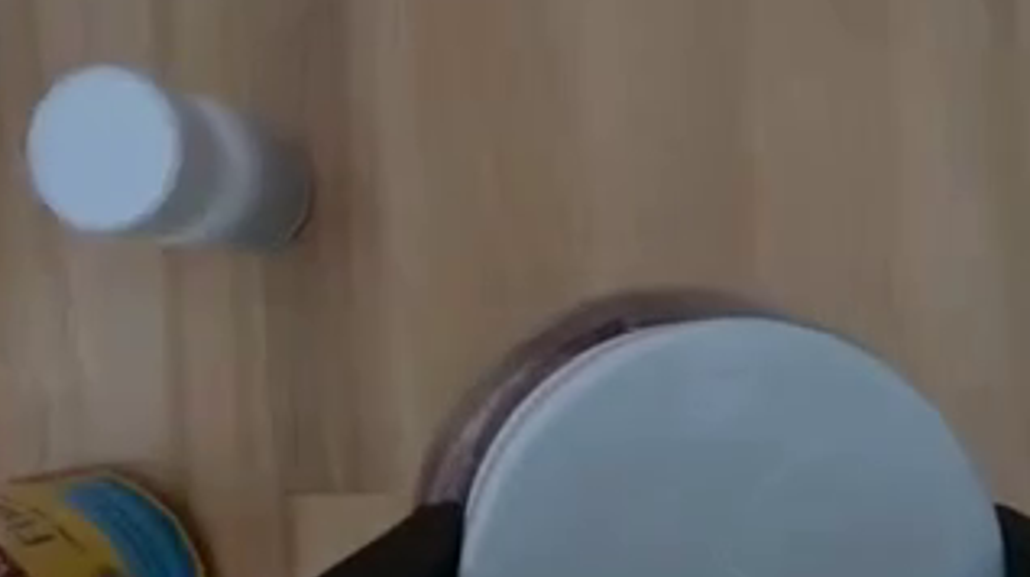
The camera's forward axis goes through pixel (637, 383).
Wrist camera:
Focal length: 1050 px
1. I need the 3D location of the small white bottle in the camera's coordinate frame (x right, y down, z forward). What is it in mm?
(-95, -44, 211)
